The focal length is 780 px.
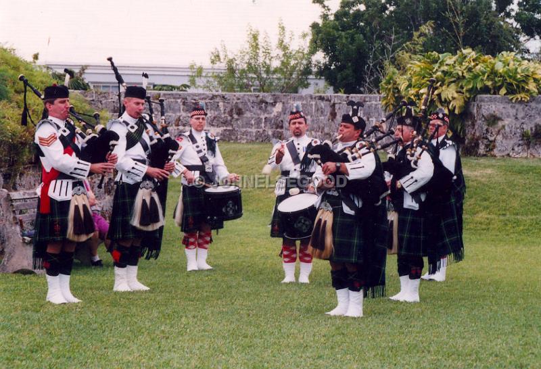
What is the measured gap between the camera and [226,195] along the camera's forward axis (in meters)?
9.23

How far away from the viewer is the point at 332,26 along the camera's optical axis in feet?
87.1

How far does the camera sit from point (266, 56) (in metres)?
26.3

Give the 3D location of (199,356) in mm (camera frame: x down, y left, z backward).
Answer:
(1207, 500, -5480)

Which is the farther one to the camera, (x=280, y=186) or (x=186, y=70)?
(x=186, y=70)

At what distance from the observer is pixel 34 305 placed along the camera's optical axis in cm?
704

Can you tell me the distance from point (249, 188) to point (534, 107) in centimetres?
620

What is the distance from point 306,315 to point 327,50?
20.7m

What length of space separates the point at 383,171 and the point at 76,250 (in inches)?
165

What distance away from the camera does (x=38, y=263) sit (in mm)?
7742

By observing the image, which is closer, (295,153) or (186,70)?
(295,153)

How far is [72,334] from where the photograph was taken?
19.9 feet

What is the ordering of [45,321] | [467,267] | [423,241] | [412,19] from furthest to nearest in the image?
[412,19] > [467,267] > [423,241] > [45,321]

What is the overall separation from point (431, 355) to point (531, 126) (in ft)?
36.8

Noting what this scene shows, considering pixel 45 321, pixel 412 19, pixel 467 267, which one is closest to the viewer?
pixel 45 321

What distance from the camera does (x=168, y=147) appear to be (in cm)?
791

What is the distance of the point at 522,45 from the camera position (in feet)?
87.7

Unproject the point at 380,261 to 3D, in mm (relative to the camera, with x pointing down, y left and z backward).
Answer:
(692, -991, -7047)

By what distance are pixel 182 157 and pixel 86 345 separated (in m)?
4.22

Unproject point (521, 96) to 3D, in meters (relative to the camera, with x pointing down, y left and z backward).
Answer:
(-1.73, -4.97, -15.46)

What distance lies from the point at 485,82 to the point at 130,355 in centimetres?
1195

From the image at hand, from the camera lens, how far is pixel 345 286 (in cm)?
691
